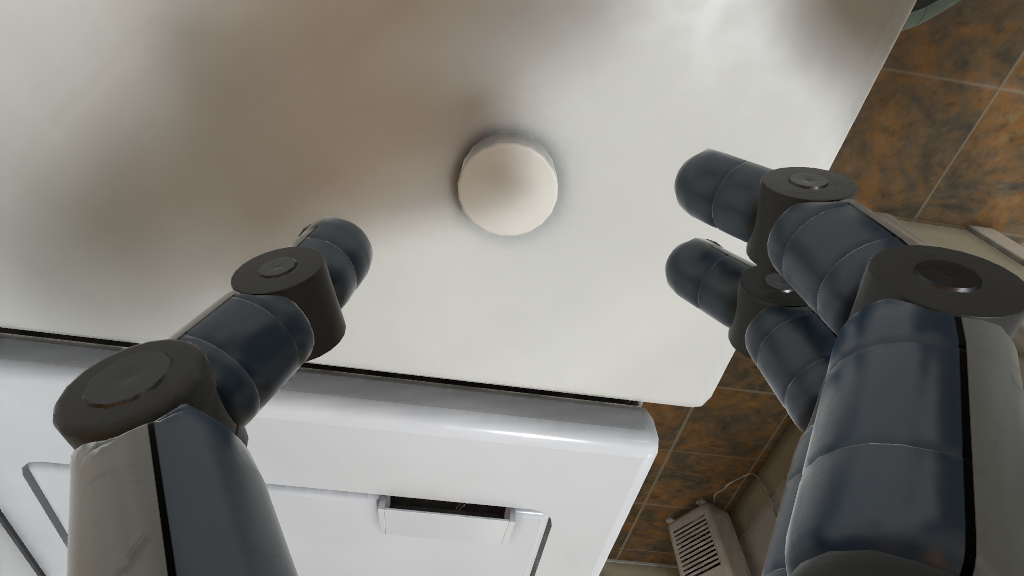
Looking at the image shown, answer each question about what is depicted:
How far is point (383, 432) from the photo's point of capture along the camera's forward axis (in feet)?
1.19

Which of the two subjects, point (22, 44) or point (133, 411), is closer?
point (133, 411)

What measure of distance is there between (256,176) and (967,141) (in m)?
1.50

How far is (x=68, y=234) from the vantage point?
0.905 feet

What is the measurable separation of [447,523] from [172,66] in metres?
0.35

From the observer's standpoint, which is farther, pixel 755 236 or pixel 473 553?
pixel 473 553

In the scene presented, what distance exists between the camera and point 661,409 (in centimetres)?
165.3

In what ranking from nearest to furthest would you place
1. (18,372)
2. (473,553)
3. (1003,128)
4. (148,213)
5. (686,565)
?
(148,213), (18,372), (473,553), (1003,128), (686,565)

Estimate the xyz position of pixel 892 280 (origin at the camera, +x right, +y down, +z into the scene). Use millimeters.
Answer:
(51, -1, 68)

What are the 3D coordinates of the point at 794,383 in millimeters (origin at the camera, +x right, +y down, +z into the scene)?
(51, 17, 92)

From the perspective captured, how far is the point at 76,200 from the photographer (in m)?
0.27

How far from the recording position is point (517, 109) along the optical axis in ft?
0.78

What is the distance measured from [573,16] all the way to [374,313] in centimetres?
19.0

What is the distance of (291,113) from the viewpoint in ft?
0.79

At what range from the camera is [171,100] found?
9.30 inches

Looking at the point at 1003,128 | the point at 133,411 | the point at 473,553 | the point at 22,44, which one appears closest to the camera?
the point at 133,411

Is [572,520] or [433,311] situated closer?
[433,311]

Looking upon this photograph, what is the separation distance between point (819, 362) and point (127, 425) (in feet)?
0.36

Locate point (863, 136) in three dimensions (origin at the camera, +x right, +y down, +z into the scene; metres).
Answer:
(0.794, -0.342, 1.157)

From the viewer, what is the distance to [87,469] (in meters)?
0.07

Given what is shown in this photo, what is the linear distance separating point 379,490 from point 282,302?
345 millimetres

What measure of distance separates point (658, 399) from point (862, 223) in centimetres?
27.8

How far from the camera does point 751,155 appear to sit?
249 mm
